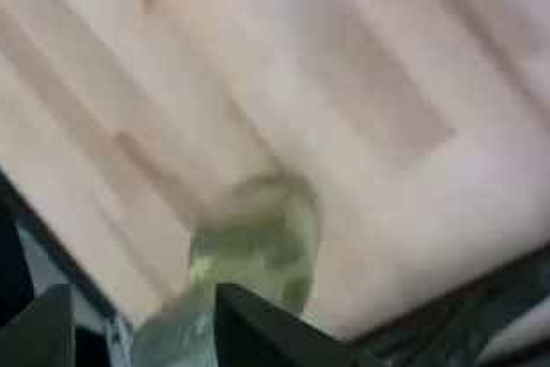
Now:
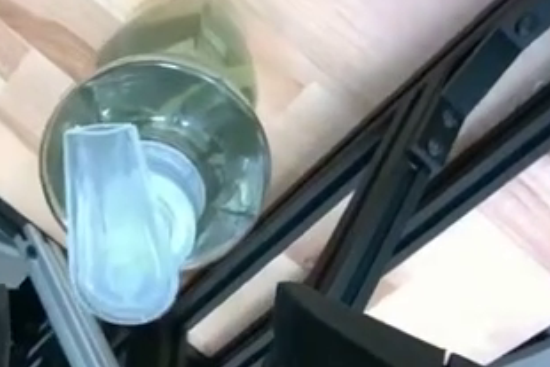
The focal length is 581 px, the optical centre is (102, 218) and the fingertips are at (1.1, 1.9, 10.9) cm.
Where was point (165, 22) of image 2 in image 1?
[252, 219]
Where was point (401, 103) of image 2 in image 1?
[442, 309]
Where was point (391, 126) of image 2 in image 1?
[430, 325]
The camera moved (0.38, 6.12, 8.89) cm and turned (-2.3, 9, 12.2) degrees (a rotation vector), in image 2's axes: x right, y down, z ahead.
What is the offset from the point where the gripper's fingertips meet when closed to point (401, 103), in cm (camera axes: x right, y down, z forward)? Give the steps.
In image 1: (442, 309)
Lens distortion: small
Corrected for the turn = (442, 309) rotated by (2.3, -9, -12.2) degrees = (337, 221)
Shift in y = 221 − 103 = 118 px
Pixels from centre = 221 − 218 = 3 px
Depth = (focal length × move down − pixels from centre × move ahead) ÷ shift = (581 × 6.12 − 3 × 8.89) ÷ 118 = (3555.72 − 26.67) ÷ 118 = 3529.05 ÷ 118 = 29.9 cm
Right of the camera ≈ 15.6 cm
Down from the camera ≈ -6.0 cm
From the fingertips = (right, down, depth) − fingertips = (15.6, -6.0, 29.9) − (1.1, 1.9, 10.9) = (14.5, -7.9, 19.0) cm
Between the fingers? no
